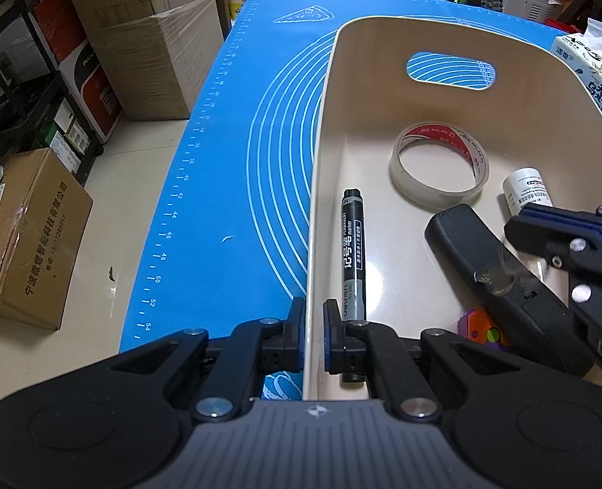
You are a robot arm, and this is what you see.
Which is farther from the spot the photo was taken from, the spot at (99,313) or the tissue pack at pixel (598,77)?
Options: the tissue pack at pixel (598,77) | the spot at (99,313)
the spot at (99,313)
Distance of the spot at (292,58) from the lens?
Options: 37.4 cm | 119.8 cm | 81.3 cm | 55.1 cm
37.4 cm
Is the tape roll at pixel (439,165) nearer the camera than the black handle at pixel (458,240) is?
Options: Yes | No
No
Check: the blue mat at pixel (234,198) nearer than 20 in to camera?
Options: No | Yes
Yes
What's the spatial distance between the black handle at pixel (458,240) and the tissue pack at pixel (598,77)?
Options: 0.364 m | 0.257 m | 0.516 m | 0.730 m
0.364 m
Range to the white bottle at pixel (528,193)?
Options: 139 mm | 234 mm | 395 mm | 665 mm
234 mm
